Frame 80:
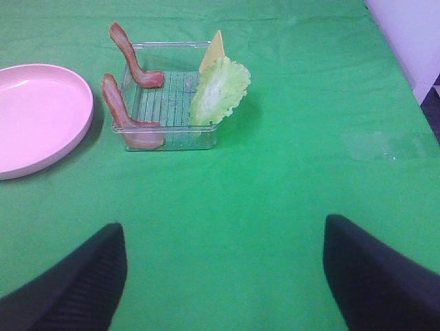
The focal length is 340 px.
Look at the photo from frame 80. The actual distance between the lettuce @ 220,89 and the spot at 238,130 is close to 6.6 centimeters.
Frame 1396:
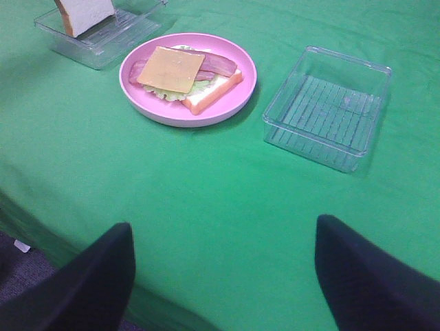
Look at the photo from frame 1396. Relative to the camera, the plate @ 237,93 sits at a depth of 51.8 centimeters.
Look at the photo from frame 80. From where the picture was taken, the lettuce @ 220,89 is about 44.8 centimeters away.
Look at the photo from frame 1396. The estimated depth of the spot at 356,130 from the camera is 48.6 centimeters.
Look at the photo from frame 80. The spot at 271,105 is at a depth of 51.4 centimeters.
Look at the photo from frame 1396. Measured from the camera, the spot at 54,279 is 8.2 centimeters away.
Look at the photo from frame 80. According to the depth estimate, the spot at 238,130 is 48.1 centimeters from the camera.
